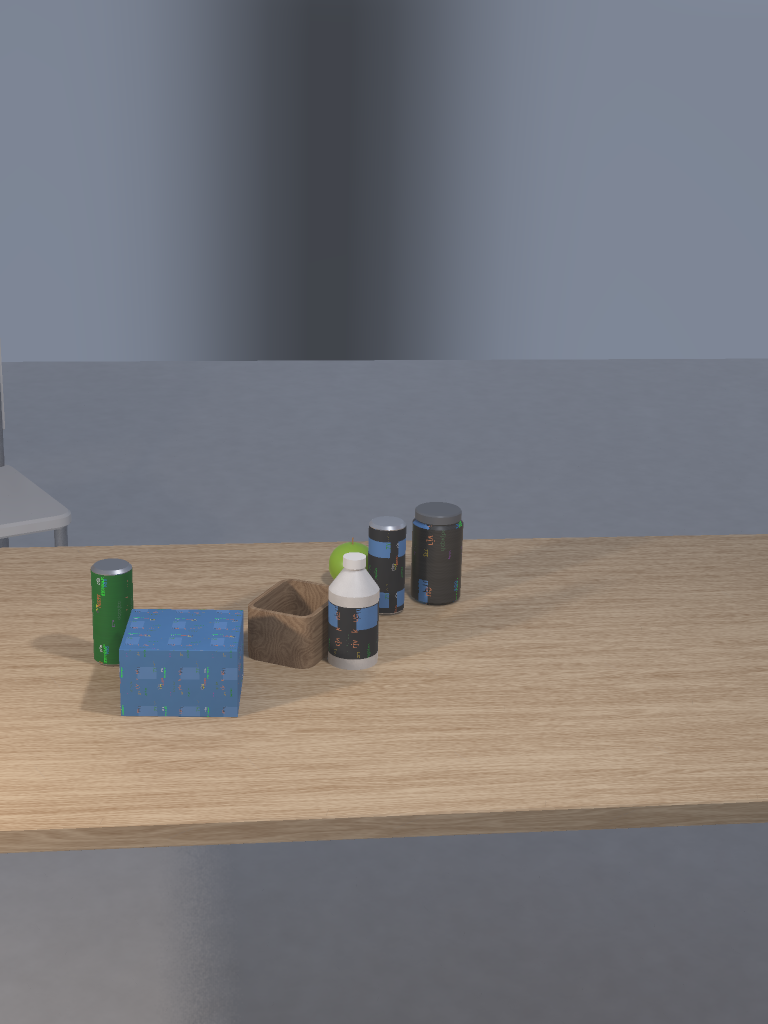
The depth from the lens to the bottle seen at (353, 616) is 207 centimetres.
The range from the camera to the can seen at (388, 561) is 225 centimetres.
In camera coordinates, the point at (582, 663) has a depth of 214 centimetres.
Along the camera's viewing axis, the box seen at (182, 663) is 193 centimetres out.
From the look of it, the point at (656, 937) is 273 centimetres from the camera.
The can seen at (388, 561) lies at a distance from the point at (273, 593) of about 18 centimetres.
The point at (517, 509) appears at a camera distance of 488 centimetres.
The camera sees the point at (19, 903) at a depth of 278 centimetres.
